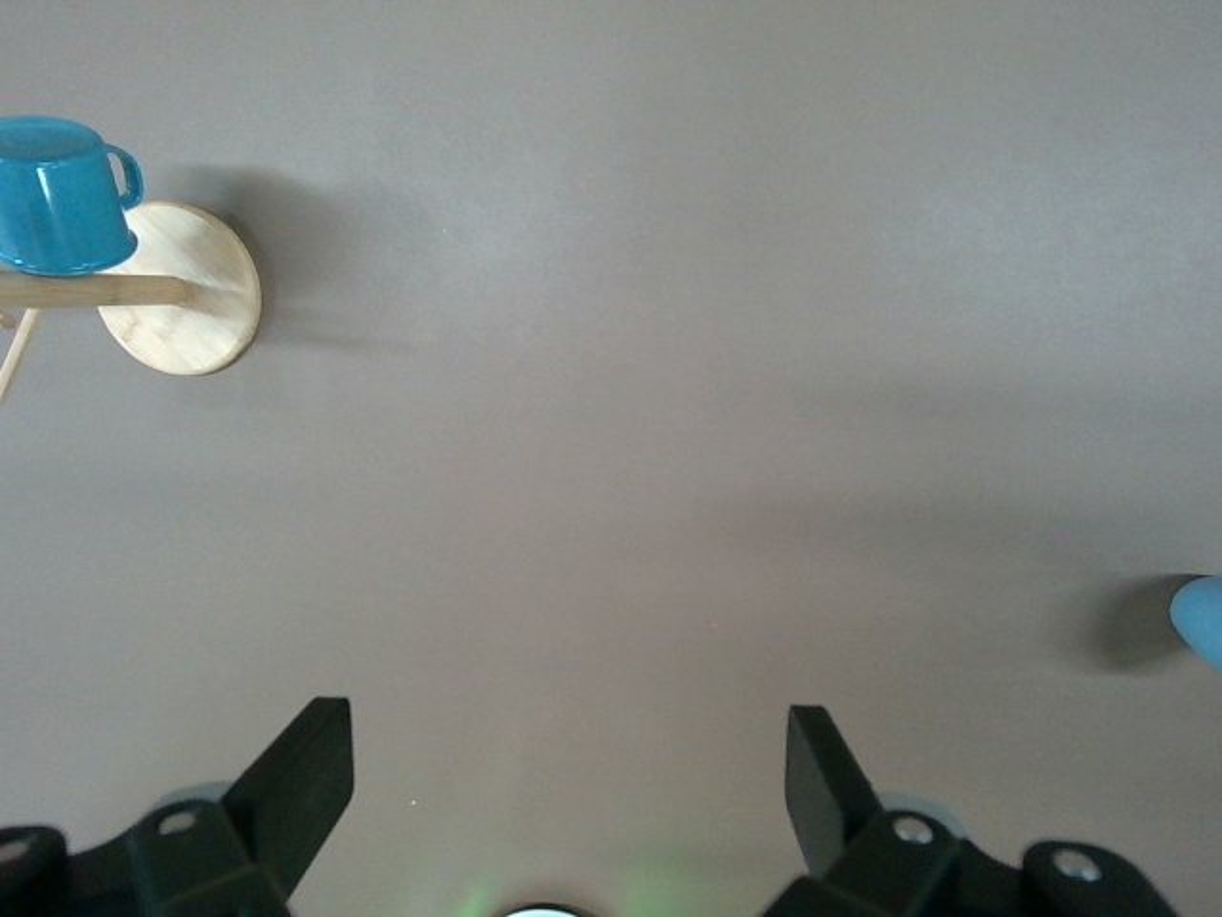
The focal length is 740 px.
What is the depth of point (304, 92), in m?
0.54
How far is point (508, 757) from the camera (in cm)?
65.5
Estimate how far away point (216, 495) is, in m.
0.62
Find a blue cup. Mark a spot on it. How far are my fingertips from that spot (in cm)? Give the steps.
Where the fingertips would meet: pixel (570, 746), depth ≈ 16.4 cm
Blue cup: pixel (62, 199), depth ≈ 42.5 cm
Ahead = object depth − fingertip depth = 42.5 − 16.4 = 26.1 cm
Right of the fingertips ≈ -31.1 cm
Down from the fingertips ≈ -21.7 cm
Total distance = √(ahead² + right² + down²) = √(26.1² + (-31.1)² + (-21.7)²) = 46.0 cm
